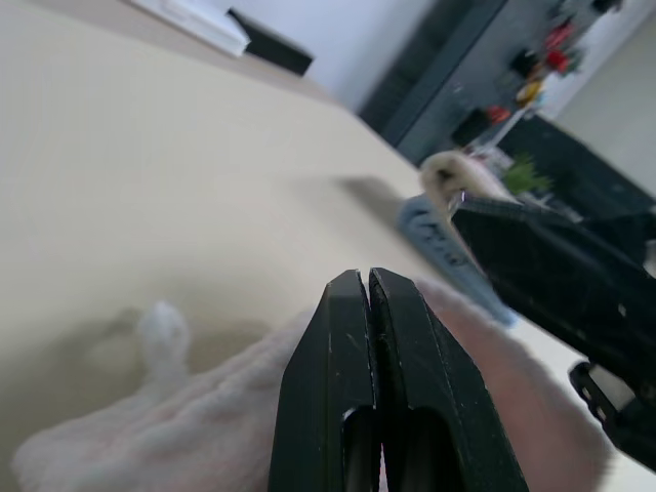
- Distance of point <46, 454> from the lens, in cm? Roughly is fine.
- 9 cm.
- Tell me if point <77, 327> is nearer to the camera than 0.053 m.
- No.
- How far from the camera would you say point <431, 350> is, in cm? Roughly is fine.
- 7 cm.
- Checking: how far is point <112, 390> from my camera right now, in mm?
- 122 mm.
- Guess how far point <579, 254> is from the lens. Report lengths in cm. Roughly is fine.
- 11 cm.
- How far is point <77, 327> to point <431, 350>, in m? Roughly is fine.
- 0.12 m.
